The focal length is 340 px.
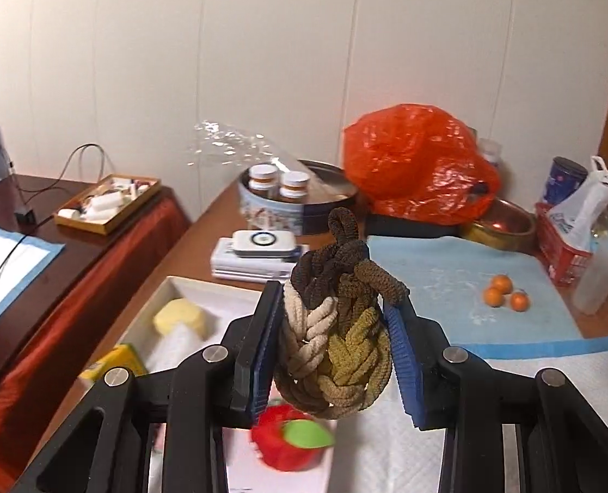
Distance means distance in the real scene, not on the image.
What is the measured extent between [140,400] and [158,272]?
0.48 meters

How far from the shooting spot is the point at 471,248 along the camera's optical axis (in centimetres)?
59.6

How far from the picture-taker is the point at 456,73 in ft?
2.20

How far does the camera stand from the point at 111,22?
700 millimetres

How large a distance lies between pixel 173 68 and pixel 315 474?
36.36 inches

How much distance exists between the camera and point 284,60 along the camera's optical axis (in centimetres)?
72.2

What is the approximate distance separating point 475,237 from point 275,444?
0.53 m

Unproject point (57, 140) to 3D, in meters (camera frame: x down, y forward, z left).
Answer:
(-0.349, 0.928, 0.901)

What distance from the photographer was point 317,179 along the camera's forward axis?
714mm

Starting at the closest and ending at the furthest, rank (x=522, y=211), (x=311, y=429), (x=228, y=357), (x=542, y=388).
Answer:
(x=542, y=388) < (x=228, y=357) < (x=311, y=429) < (x=522, y=211)

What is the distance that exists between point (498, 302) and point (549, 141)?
1.837ft

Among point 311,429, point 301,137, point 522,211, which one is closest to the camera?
point 311,429

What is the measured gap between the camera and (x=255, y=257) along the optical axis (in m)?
0.51

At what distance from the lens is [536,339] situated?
420 millimetres

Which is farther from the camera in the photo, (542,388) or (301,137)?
(301,137)

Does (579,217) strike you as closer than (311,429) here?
No

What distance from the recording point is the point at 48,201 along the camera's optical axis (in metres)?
0.82

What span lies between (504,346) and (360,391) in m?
0.43

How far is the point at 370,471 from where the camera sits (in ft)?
0.91

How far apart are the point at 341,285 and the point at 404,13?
776mm

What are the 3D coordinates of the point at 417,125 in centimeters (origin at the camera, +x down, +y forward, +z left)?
(-22.2, 56.4, -20.8)

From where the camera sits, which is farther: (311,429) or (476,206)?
(476,206)

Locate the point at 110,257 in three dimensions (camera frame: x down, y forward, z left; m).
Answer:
(0.035, 0.671, 0.440)
